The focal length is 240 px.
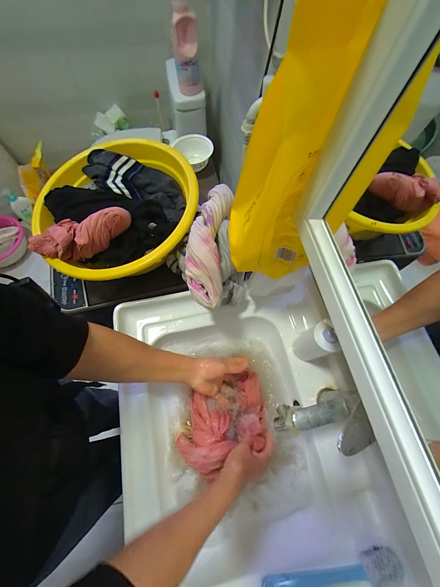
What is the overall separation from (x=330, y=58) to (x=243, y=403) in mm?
566

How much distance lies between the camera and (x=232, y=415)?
0.534m

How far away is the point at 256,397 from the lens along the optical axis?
0.549 meters

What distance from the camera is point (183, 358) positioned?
469mm

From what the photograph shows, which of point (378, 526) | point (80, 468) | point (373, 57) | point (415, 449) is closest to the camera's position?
point (373, 57)

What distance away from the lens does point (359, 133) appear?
187 mm

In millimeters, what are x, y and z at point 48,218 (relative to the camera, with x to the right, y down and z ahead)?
(-378, -166, 522)

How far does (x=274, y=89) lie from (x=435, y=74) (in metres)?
1.828

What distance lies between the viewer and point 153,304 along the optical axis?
54.5cm

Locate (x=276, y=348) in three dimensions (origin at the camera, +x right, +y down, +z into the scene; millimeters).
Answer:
(138, 136, 581)

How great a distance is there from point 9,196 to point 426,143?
9.705ft

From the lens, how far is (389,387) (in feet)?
1.175

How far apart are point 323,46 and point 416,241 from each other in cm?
66.3

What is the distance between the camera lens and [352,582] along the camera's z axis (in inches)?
14.39

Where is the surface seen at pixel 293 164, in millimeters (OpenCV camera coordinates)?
(77, -135, 247)

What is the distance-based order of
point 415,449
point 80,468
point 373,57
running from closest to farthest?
point 373,57 → point 415,449 → point 80,468

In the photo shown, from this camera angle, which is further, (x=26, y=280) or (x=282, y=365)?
(x=282, y=365)

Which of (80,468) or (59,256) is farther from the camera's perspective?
(59,256)

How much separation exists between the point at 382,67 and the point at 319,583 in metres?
0.637

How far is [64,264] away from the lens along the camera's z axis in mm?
466

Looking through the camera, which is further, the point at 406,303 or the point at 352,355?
the point at 406,303

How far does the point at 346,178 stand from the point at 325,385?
0.429 meters

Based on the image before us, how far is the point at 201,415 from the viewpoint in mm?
521
